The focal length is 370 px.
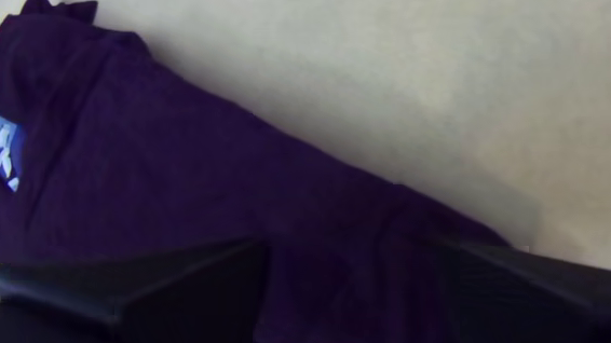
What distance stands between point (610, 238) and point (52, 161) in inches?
10.14

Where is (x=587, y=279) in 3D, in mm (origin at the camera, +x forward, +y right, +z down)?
(47, 46, 20)

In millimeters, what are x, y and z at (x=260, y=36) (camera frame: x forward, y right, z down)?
(170, -23, -65)

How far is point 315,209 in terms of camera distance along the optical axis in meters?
0.122

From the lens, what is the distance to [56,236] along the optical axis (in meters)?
0.158

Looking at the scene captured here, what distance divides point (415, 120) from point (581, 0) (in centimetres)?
8.7

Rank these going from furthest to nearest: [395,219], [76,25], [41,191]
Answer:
1. [76,25]
2. [41,191]
3. [395,219]

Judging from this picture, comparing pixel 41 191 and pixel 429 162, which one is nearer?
pixel 429 162

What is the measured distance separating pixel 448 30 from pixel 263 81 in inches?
3.35

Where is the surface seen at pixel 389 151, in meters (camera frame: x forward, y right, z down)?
(0.141, 0.032, -0.008)

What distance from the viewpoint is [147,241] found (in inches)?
5.54

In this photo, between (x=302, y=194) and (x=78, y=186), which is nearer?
(x=302, y=194)

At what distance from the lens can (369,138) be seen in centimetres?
14.5

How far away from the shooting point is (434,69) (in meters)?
0.133

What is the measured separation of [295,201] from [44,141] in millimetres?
152

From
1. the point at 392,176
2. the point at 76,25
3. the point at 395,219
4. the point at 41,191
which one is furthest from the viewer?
the point at 76,25

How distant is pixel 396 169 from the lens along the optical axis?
140mm

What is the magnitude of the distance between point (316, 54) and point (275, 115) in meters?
0.033

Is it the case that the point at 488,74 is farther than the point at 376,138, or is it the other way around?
the point at 376,138

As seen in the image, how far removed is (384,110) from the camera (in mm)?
142

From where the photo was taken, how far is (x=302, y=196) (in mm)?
123

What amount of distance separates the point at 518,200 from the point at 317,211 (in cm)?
7.3

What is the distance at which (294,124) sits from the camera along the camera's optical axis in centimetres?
16.1
